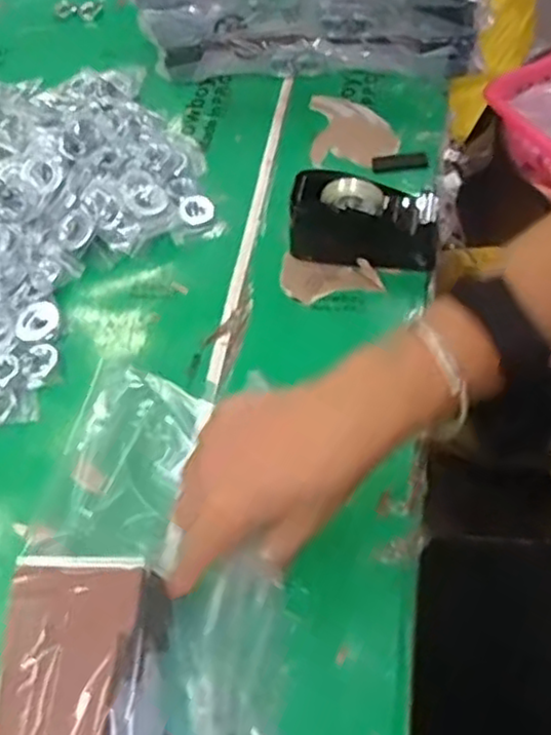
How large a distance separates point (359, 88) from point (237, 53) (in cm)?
12.3

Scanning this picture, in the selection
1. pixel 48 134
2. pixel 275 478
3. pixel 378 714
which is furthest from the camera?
pixel 48 134

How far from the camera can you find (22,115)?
25.68 inches

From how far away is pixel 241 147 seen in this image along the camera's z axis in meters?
0.64

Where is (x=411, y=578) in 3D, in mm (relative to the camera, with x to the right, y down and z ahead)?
(82, 124, 456)

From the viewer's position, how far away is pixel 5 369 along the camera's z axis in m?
0.55

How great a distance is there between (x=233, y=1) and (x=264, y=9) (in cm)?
2.8

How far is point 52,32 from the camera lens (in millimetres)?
753

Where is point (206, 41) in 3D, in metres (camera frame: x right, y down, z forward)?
(-0.066, -0.310, 0.633)

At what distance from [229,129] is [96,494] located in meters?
0.35

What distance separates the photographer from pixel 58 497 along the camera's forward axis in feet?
1.66

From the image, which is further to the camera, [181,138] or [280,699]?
[181,138]

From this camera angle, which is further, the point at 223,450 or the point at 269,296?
the point at 269,296

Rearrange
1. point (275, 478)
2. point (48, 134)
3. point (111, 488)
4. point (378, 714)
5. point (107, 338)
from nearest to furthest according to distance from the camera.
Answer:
1. point (275, 478)
2. point (378, 714)
3. point (111, 488)
4. point (107, 338)
5. point (48, 134)

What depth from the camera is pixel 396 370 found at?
0.38 meters

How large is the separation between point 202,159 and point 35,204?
15.2 cm

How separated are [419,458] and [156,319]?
23.3 centimetres

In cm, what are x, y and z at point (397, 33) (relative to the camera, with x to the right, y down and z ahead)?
(11.1, -30.2, 60.1)

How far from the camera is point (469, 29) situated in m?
0.58

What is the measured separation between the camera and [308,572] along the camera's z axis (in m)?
0.46

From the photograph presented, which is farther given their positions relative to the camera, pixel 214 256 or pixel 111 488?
pixel 214 256

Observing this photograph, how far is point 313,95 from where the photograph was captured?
650 millimetres

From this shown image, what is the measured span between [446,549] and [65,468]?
0.940 feet
